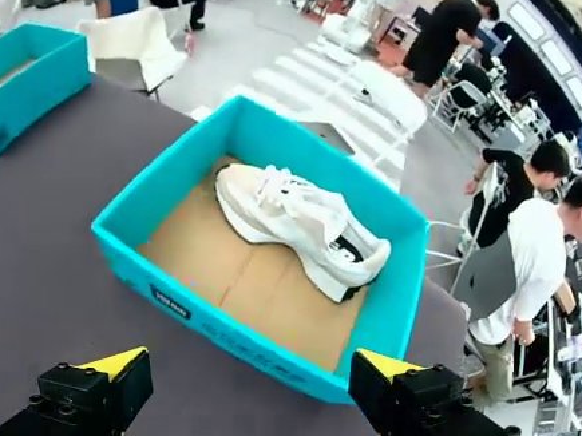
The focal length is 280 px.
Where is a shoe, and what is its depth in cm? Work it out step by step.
Pixel: (273, 206)
Opposite edges: (222, 168), (376, 275)
Span in pixels = √((376 - 222)² + (275 - 168)²) = 188 px
True span ≈ 27.5 cm
Depth = focal length × true span / span in pixels = 280 × 27.5 / 188 = 41.0 cm
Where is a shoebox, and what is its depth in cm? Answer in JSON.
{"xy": [246, 296], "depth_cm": 40.9}
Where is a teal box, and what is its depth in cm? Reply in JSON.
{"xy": [242, 130], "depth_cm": 44.7}
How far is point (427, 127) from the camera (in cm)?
261.4
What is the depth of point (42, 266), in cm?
34.2
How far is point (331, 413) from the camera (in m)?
0.368
